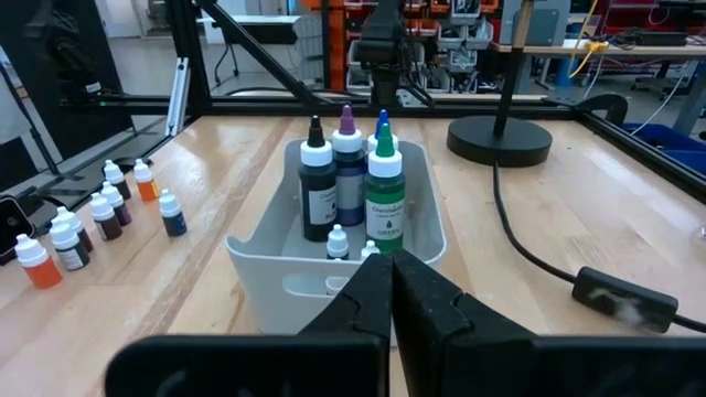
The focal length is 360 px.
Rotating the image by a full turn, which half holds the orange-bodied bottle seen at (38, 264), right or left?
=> Left
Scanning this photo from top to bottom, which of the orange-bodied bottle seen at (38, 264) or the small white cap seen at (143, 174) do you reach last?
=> The orange-bodied bottle
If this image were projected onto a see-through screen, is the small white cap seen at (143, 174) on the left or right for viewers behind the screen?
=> Right
